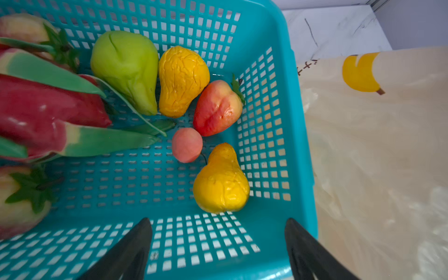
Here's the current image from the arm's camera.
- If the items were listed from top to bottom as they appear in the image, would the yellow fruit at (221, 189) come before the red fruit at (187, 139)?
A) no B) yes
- A)
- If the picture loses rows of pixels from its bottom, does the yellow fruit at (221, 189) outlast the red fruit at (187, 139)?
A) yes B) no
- B)
